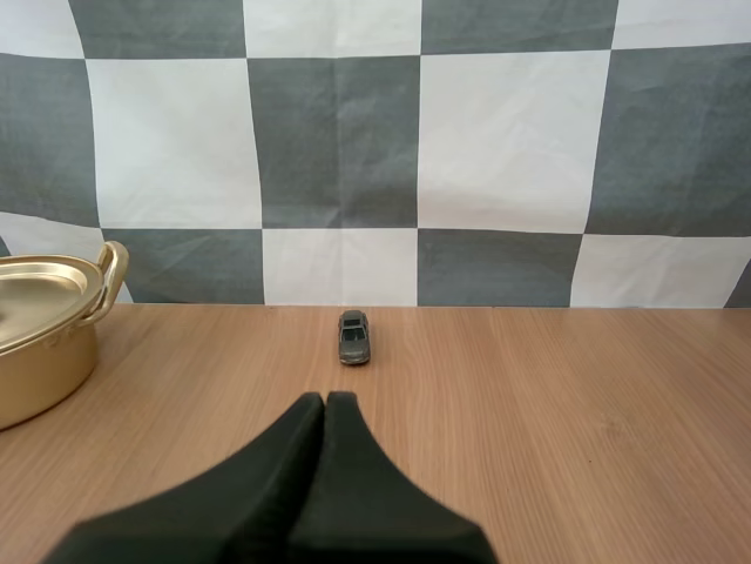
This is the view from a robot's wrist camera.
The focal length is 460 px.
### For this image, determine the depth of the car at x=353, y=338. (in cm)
I'd say 38.0 cm.

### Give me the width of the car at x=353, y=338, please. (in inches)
That'd be about 1.0 in.

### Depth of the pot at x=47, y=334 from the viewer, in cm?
30.7 cm or so.

